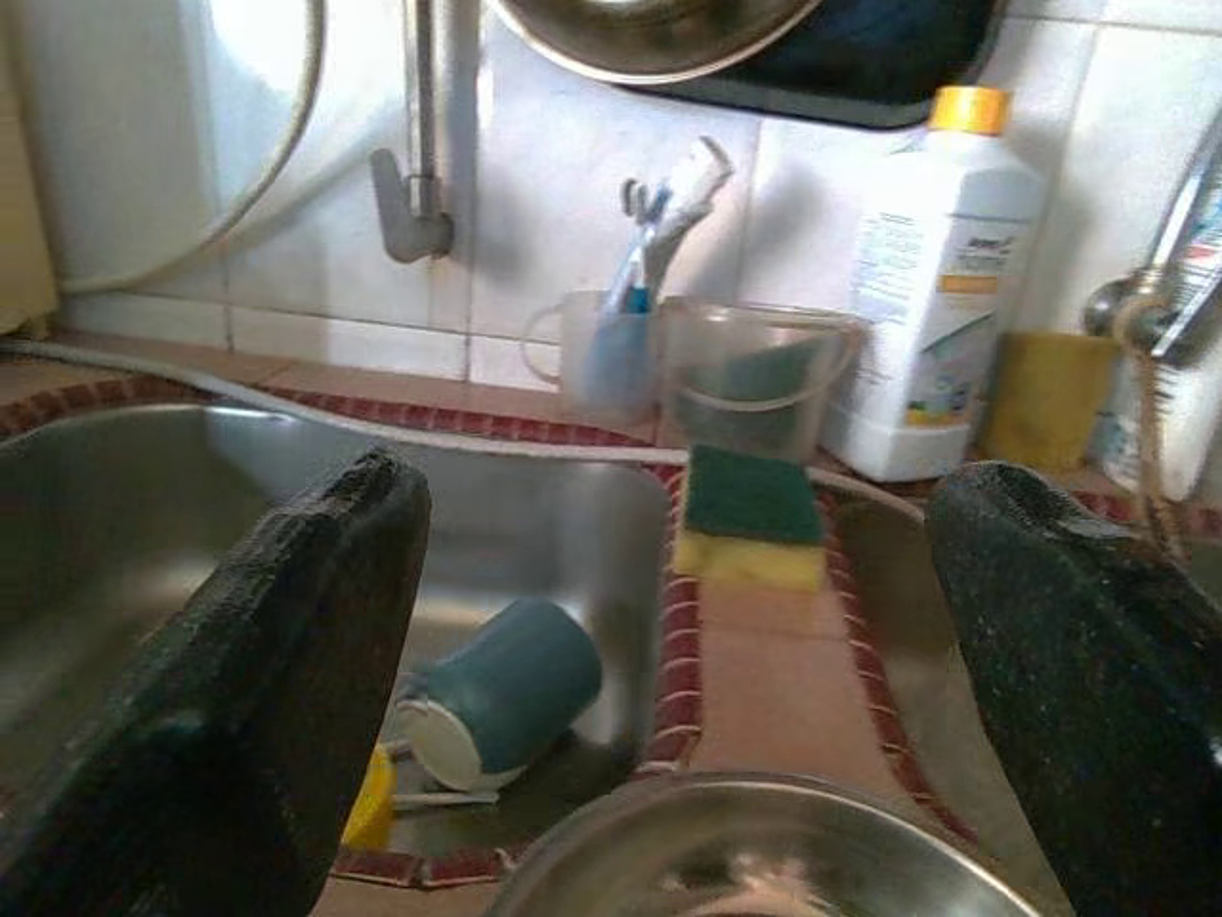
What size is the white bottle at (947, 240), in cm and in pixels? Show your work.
Real span ≈ 22.3 cm
Edge pixels: (902, 480), (976, 88)
Span in the image = √((976 − 902)² + (480 − 88)²) = 399 px
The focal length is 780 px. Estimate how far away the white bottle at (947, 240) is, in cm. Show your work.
Distance = focal length × real span / span in the image = 780 × 22.3 / 399 = 43.6 cm
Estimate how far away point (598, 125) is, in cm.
51.0
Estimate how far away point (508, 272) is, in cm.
55.3
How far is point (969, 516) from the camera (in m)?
0.091
